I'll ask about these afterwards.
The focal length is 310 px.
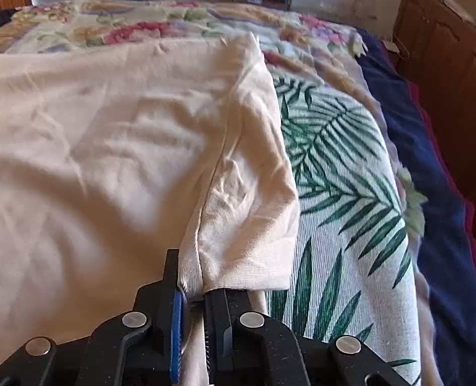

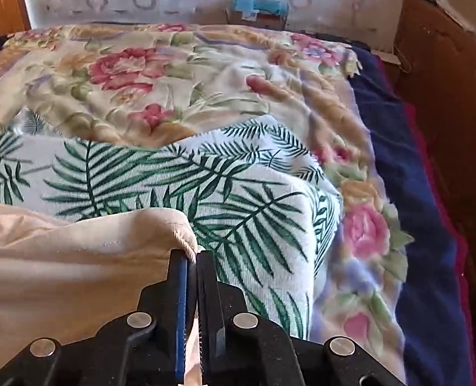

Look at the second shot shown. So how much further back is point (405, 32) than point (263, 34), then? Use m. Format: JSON {"value_m": 0.346}
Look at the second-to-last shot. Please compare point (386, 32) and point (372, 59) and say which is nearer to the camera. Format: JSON {"value": "point (372, 59)"}
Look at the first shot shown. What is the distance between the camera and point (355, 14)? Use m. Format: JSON {"value_m": 1.558}
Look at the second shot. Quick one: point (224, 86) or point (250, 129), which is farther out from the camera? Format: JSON {"value": "point (224, 86)"}
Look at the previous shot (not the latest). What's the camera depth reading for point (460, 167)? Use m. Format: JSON {"value_m": 1.052}
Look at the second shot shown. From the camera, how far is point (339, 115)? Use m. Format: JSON {"value_m": 0.805}
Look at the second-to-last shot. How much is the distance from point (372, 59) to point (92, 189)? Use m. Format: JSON {"value_m": 1.127}
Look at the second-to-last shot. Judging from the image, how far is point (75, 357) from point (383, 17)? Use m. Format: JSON {"value_m": 2.069}
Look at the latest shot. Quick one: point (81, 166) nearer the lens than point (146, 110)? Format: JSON {"value": true}
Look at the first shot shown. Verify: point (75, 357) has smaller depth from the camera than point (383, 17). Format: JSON {"value": true}
